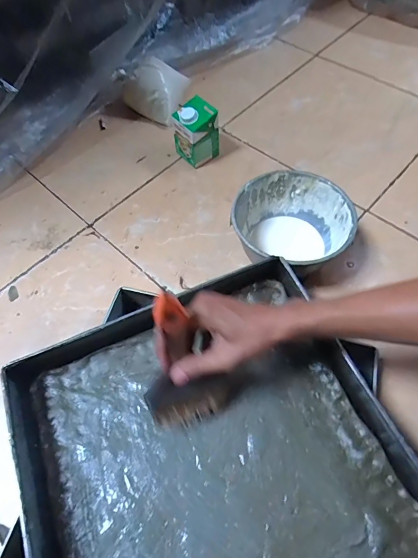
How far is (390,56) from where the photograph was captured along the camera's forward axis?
98.1 centimetres

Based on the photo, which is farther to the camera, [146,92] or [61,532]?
[146,92]

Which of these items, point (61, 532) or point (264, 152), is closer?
point (61, 532)

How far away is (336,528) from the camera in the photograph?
1.324 feet

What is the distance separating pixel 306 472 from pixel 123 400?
253 mm

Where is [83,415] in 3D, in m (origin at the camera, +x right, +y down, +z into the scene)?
(-0.169, 0.184, 0.474)

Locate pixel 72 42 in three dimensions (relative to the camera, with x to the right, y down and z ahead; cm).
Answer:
(-32.0, -55.3, 82.2)

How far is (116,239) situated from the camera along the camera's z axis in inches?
27.97

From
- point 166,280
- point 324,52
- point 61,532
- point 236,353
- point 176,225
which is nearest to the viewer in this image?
point 236,353

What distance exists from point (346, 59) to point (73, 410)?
1078 mm

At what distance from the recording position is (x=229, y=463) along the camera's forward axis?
441 mm

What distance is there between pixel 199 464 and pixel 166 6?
107.4 cm

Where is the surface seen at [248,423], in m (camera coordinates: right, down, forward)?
(0.053, 0.190, 0.463)

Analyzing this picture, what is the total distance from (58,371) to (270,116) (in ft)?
2.542

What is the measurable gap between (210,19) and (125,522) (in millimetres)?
1183

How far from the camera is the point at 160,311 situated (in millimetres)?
322

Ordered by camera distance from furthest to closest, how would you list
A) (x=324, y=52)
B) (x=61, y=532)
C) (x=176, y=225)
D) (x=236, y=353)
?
(x=324, y=52), (x=176, y=225), (x=61, y=532), (x=236, y=353)

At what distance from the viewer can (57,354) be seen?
1.643ft

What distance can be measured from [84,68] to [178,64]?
266 mm

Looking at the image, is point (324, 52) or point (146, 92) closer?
point (146, 92)

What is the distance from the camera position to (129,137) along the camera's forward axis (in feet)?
2.834

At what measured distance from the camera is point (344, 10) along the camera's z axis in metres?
1.149

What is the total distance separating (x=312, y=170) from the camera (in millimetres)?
781
